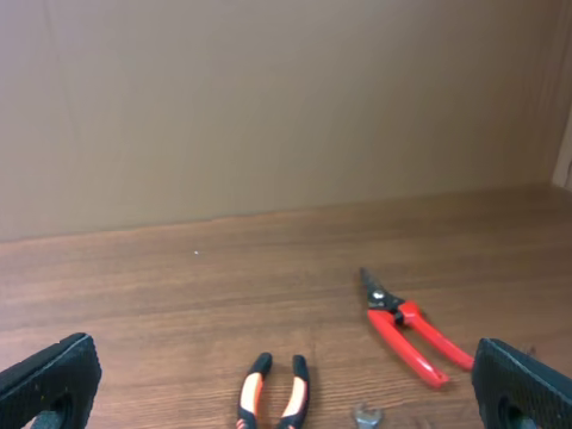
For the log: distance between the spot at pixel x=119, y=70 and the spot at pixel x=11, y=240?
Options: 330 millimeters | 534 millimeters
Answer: 330 millimeters
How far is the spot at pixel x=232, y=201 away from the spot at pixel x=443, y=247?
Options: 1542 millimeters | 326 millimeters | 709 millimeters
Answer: 326 millimeters
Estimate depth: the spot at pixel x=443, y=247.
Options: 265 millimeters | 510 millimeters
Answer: 510 millimeters
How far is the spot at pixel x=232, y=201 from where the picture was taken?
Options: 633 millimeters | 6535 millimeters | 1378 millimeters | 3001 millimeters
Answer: 633 millimeters
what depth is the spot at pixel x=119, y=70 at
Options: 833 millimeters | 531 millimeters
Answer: 531 millimeters
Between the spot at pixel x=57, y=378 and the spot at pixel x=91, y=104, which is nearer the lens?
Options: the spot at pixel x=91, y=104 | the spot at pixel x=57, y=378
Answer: the spot at pixel x=57, y=378
